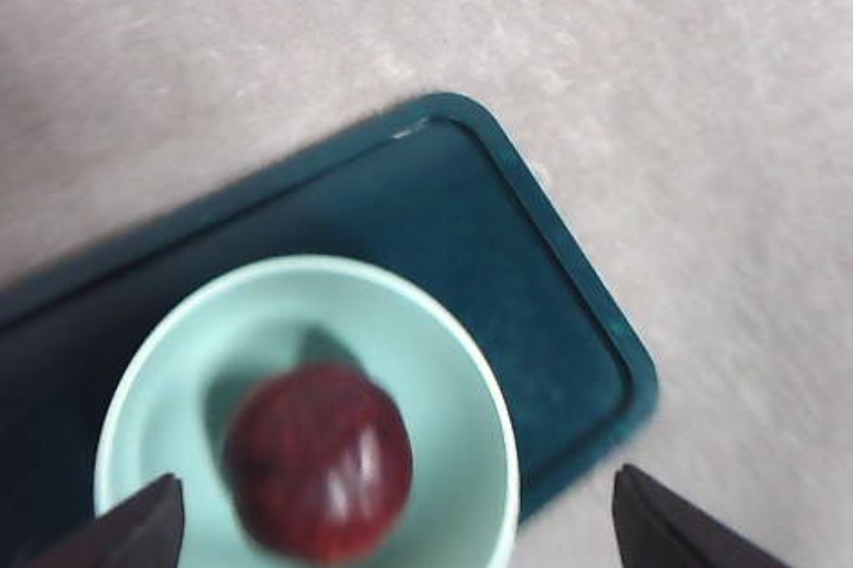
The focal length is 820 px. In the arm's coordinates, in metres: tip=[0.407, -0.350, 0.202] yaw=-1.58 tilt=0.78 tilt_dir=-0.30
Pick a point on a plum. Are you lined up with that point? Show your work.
Plum: at (318, 463)
Going straight down, the gripper lands at: (285, 559)
Gap right in the image: about 0.007 m
Gap up in the image: about 0.025 m
Image right, in the arm's axes = (cos(yaw), sin(yaw)) = (cos(-1.58), sin(-1.58)) = (-0.009, -1.000)
Image up, in the arm's axes = (-sin(yaw), cos(yaw)) = (1.000, -0.009)
Move = gap right * image right + gap up * image up = 0.007 * (-0.009, -1.000) + 0.025 * (1.000, -0.009) = (0.025, -0.007) m
Goal = tip + move = (0.407, -0.350) + (0.025, -0.007) = (0.432, -0.357) m
Distance to move = sqrt(0.025^2 + (-0.007)^2) = 0.026 m
Lined up (within 0.02 m)? 0.026 >= 0.02, so no
